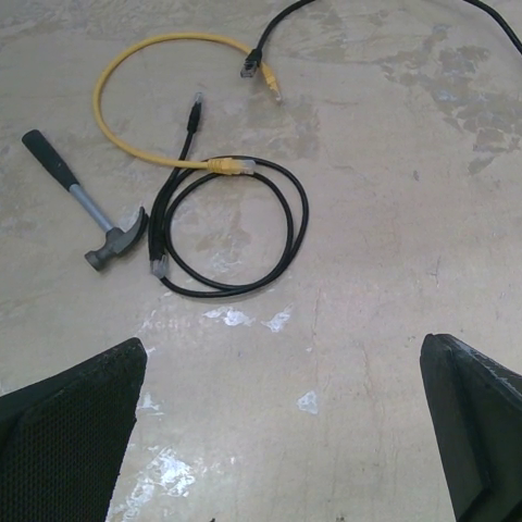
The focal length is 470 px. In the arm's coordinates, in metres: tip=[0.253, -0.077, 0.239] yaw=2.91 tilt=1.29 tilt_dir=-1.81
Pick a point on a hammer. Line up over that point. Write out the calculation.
Hammer: pixel (121, 239)
Spot straight below the gripper: (300, 427)
Offset right in the image ≈ -0.153 m
Offset up in the image ≈ 0.147 m
Image right, in the arm's axes = (cos(yaw), sin(yaw)) = (cos(2.91), sin(2.91)) = (-0.973, 0.230)
Image up, in the arm's axes = (-sin(yaw), cos(yaw)) = (-0.230, -0.973)
Move = offset right × image right + offset up × image up = -0.153 × (-0.973, 0.230) + 0.147 × (-0.230, -0.973) = (0.115, -0.178) m
Goal = tip + move = (0.253, -0.077) + (0.115, -0.178) = (0.368, -0.255) m
Length of the move = √(0.115² + (-0.178)²) = 0.212 m
Lined up already (within 0.02 m)? 0.212 ≥ 0.02, so no
